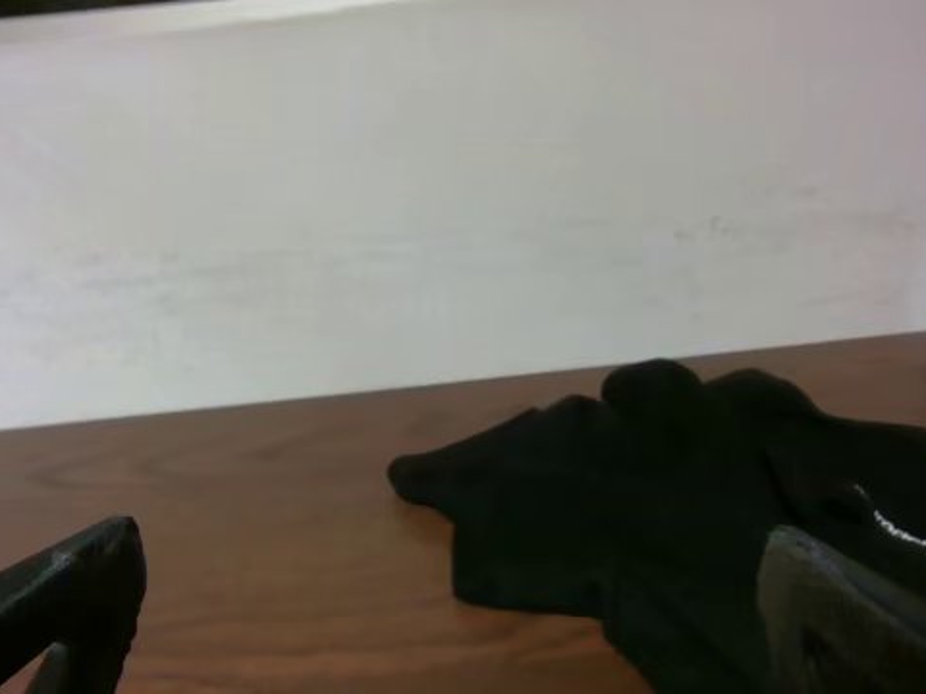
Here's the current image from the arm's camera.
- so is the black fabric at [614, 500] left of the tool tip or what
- no
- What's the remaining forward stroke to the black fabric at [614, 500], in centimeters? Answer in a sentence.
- Along where the gripper points, the separation between its tips and the black fabric at [614, 500] is 25.8 centimeters.
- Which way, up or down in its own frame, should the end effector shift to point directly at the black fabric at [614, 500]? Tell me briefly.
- Go down.
